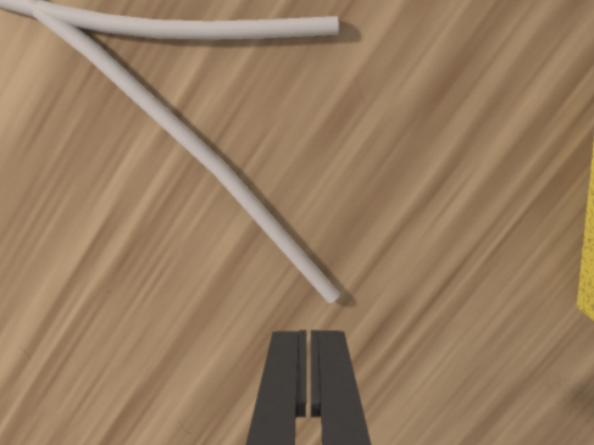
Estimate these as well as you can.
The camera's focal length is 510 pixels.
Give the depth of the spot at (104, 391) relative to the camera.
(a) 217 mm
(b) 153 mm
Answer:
a
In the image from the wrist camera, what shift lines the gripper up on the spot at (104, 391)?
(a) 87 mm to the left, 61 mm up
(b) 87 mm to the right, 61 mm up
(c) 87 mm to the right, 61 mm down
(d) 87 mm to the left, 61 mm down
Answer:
d
